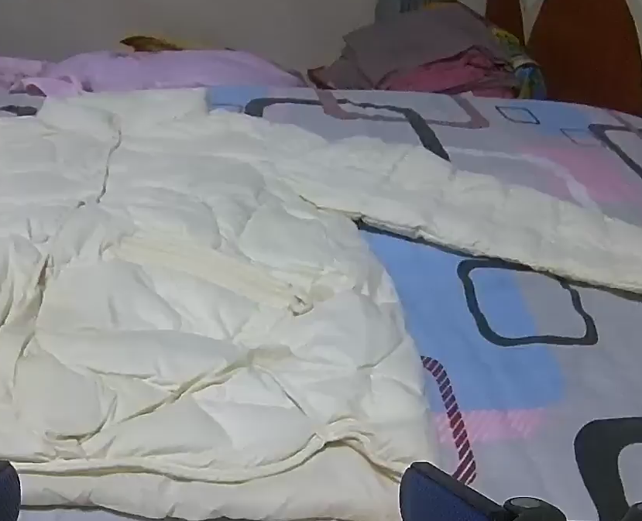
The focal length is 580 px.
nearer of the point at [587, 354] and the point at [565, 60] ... The point at [587, 354].
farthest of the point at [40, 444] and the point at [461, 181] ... The point at [461, 181].
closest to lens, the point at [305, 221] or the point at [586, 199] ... The point at [305, 221].
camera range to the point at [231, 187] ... 517 millimeters.
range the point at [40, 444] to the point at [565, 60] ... 1818 millimeters.
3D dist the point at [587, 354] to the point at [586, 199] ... 304 millimeters.
